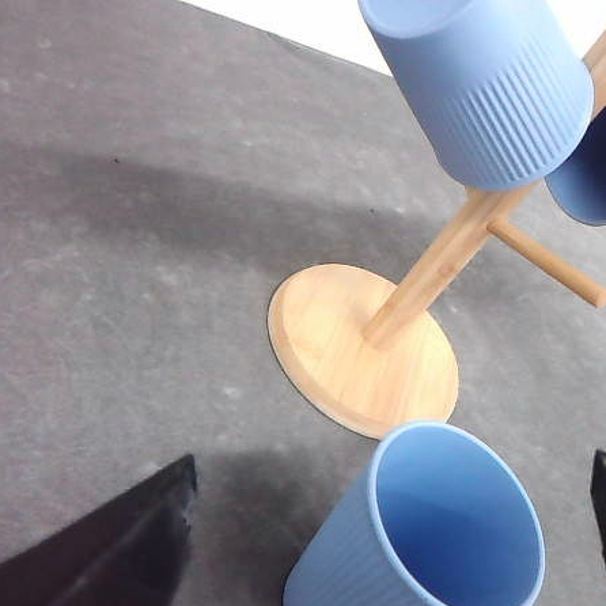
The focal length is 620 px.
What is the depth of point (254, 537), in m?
0.313
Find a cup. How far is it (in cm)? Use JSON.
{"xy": [493, 82], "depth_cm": 25.1}
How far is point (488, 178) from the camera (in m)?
0.300
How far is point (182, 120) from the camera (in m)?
0.513
